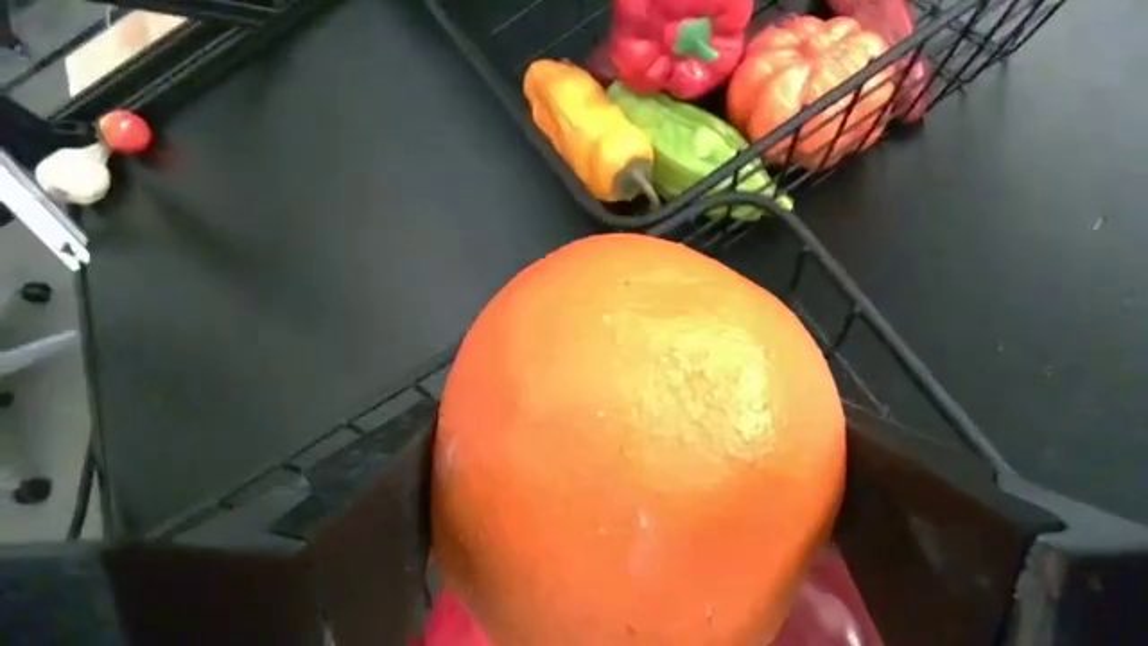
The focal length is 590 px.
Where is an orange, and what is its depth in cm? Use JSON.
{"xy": [639, 442], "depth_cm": 7.7}
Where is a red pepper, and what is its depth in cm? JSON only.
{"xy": [675, 36], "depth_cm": 28.8}
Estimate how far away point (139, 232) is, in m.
0.488
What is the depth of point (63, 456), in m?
1.513
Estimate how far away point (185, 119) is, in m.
0.529
